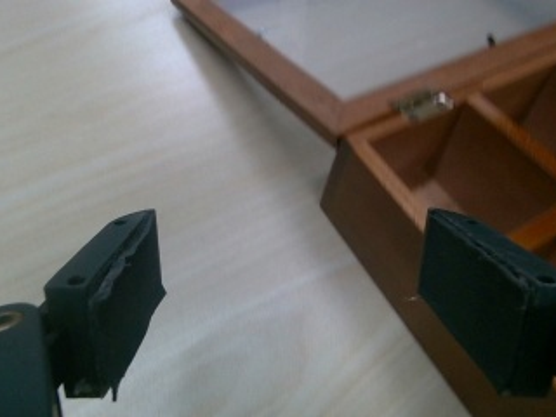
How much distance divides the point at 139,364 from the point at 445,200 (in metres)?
0.163

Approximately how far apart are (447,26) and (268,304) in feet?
0.848

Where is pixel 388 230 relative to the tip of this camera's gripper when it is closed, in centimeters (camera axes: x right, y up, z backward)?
(4.0, -0.2, -3.7)

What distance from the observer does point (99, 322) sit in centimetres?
6.4

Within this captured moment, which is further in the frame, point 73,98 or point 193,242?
point 73,98

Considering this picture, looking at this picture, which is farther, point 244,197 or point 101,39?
point 101,39

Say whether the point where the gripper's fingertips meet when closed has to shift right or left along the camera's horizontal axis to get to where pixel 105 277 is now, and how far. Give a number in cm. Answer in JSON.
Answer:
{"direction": "left", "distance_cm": 3.5}

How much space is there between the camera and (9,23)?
246 millimetres

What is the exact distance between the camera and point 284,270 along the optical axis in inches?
6.79

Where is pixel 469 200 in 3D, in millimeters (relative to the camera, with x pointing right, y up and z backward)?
(92, 4, -187)

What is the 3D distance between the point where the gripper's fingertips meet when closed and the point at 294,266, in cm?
6.4

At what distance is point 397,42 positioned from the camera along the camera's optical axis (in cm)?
27.6

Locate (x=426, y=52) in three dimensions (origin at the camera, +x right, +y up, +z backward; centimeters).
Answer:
(10.5, 11.0, -27.2)

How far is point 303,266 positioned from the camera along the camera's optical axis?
174 mm

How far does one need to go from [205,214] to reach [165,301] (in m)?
0.046

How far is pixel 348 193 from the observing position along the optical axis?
0.538ft

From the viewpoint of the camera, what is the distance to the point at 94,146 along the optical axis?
0.198 m

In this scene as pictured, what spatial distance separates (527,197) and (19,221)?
225 millimetres

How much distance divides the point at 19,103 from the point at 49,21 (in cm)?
8.2

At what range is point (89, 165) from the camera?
0.191 metres

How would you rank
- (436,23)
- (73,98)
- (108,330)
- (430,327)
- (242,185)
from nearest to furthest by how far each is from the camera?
(108,330), (430,327), (242,185), (73,98), (436,23)

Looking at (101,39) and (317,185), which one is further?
(101,39)

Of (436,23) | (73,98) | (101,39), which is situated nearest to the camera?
(73,98)

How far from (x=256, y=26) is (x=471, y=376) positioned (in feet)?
0.812

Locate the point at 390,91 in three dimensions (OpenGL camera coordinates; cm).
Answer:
(5.0, 5.3, -17.2)

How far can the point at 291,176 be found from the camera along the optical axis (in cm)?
20.1

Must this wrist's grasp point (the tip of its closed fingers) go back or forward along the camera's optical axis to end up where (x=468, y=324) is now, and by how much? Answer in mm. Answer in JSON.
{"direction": "back", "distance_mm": 32}
